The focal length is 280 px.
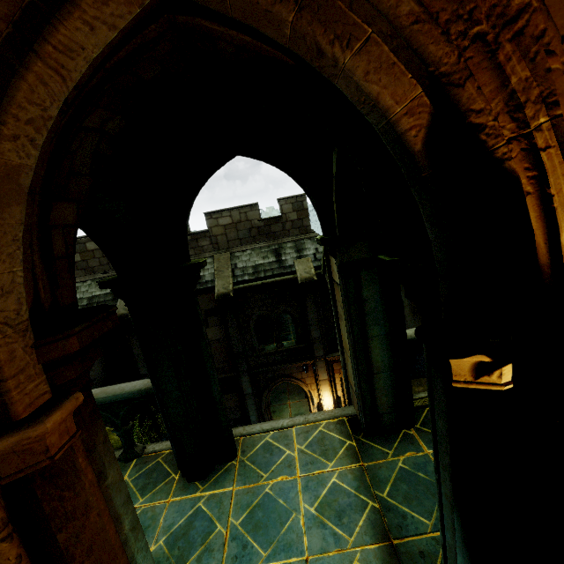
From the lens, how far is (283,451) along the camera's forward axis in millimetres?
4582

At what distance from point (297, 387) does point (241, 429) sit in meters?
16.8

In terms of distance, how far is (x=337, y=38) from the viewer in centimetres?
94

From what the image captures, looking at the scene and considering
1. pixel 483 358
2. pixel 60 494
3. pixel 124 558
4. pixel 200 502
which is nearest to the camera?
pixel 483 358

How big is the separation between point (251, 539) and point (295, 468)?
1.07 meters

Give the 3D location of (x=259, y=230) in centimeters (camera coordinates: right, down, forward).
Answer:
(-111, -256, 1398)

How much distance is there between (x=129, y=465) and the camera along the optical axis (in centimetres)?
491

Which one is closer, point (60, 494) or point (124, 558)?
point (60, 494)

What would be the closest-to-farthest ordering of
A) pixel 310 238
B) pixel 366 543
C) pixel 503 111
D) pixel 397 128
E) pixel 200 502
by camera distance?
pixel 503 111
pixel 397 128
pixel 366 543
pixel 200 502
pixel 310 238

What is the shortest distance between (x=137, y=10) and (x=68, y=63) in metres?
0.32

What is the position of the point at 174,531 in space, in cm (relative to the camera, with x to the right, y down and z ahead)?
(-138, 322, 363)

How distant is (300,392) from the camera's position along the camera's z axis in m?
20.4

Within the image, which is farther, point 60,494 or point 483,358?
point 60,494

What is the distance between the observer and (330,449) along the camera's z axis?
4438mm

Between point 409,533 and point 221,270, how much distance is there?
1168 cm

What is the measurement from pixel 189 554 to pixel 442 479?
3.20m

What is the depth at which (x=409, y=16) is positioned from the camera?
790 millimetres

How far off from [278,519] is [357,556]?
100cm

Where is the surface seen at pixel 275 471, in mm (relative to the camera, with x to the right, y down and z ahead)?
(-100, 2851, 4254)

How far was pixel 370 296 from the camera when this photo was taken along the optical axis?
4.09 meters

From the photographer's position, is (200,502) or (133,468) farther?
(133,468)

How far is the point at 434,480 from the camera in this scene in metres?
3.65

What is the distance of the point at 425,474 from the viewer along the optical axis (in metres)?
3.75
